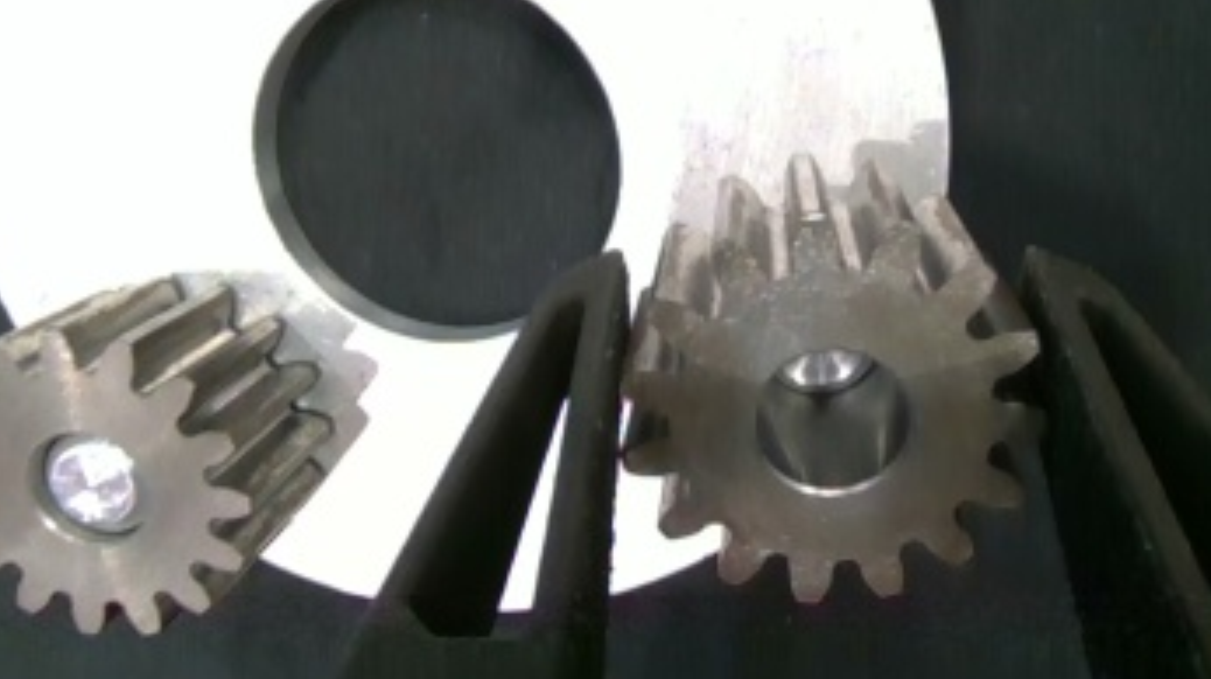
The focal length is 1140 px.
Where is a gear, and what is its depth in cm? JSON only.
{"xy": [834, 337], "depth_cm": 10.6}
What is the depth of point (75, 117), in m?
0.157
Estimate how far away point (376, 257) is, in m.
0.165
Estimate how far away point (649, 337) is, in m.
0.110
